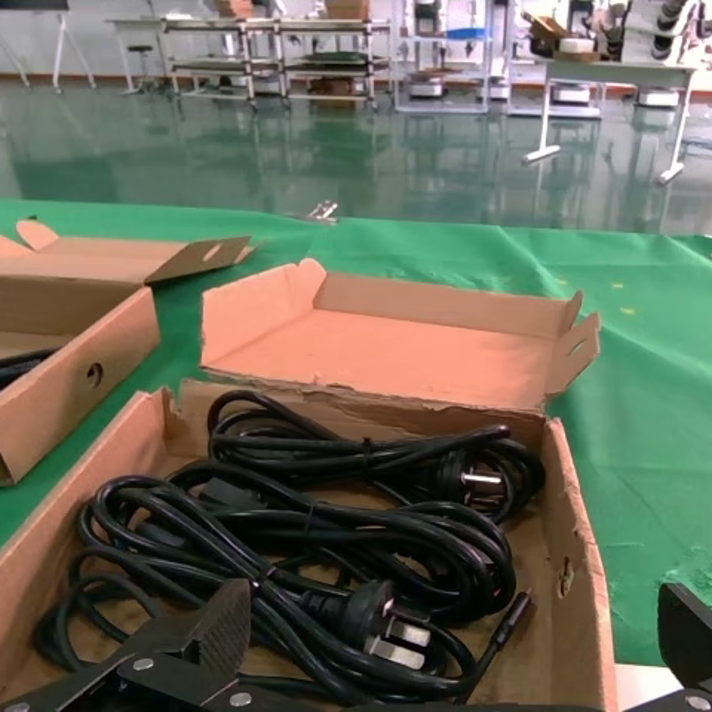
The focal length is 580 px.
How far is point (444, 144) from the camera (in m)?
3.84
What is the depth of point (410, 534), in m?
0.27
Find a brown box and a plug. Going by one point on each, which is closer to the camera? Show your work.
Brown box: at (68, 292), depth: about 47.1 cm
Plug: at (365, 619), depth: about 23.2 cm
Compare the depths: 23.2 < 47.1
Closer to the camera: plug
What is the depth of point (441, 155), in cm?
365.0
